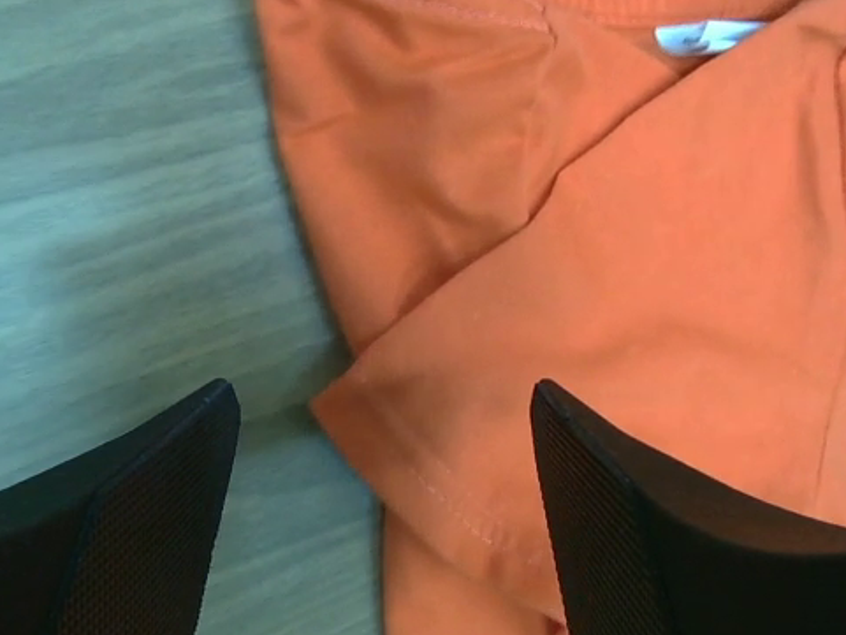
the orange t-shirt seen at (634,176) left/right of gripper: Right.
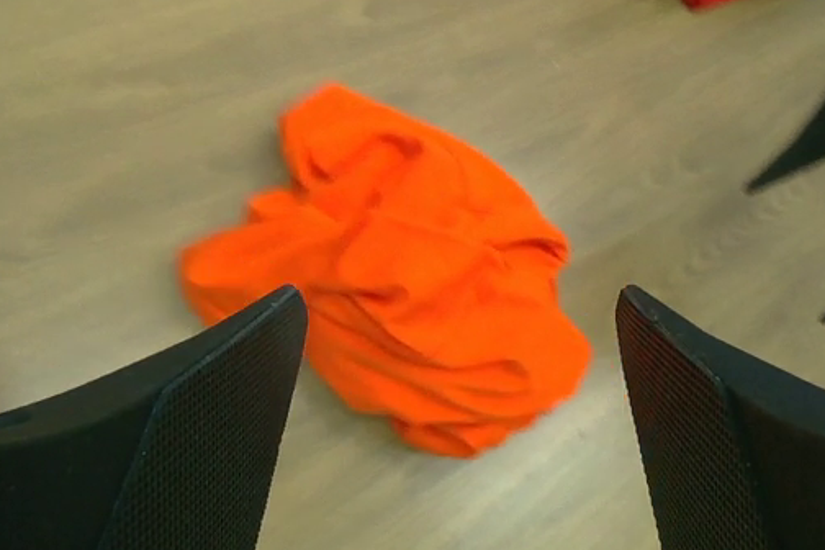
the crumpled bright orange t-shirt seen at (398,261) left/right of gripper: Left.
